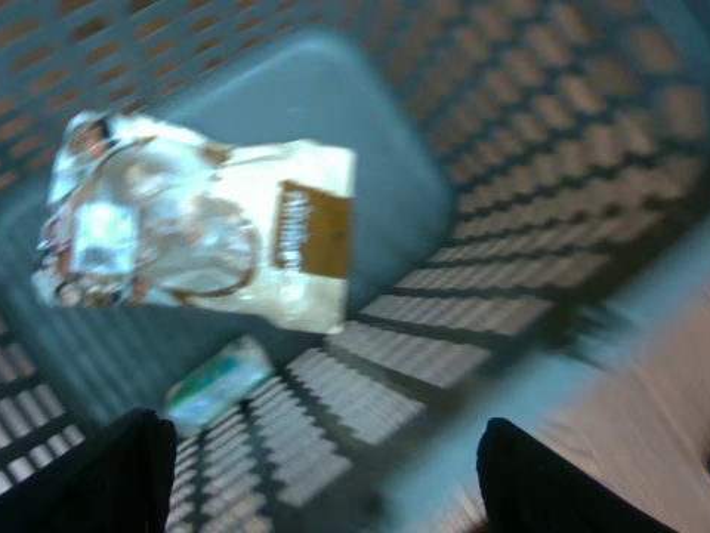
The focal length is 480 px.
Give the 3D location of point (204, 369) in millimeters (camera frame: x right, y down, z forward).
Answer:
(-110, 75, 345)

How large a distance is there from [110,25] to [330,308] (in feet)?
0.79

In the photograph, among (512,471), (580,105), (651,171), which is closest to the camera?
(512,471)

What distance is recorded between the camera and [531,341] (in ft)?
0.59

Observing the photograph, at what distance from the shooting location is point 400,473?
0.501ft

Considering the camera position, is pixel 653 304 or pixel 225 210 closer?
pixel 653 304

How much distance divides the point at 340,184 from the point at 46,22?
22.2cm

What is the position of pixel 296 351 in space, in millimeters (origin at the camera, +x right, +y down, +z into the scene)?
(-47, 67, 377)

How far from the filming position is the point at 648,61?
0.25m

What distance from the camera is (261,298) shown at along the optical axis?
1.217 feet

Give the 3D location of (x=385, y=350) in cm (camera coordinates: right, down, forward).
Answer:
(1.6, 4.6, 26.5)

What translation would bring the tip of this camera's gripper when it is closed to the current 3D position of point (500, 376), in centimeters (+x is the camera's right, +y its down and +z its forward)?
(5.8, 0.5, 7.6)

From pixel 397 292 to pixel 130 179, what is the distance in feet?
0.71

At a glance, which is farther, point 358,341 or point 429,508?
point 358,341

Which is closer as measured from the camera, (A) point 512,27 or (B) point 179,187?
(A) point 512,27

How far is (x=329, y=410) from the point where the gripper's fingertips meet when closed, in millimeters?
139

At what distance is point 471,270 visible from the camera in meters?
0.31

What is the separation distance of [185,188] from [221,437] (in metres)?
0.18

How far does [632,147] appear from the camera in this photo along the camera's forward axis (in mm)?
269

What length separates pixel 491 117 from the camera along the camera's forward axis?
1.160 feet

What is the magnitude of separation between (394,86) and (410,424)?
32.2 centimetres

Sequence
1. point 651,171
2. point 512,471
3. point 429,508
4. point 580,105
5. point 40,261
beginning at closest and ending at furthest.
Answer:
point 512,471
point 429,508
point 651,171
point 580,105
point 40,261

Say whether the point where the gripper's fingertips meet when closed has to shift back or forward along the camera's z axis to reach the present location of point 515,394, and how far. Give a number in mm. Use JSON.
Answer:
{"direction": "forward", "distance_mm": 70}

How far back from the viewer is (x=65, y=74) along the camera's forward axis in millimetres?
289

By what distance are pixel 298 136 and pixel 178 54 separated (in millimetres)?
114

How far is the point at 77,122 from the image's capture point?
33.2cm

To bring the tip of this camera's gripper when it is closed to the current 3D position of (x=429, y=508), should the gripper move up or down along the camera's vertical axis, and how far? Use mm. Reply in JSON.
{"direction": "down", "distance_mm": 41}
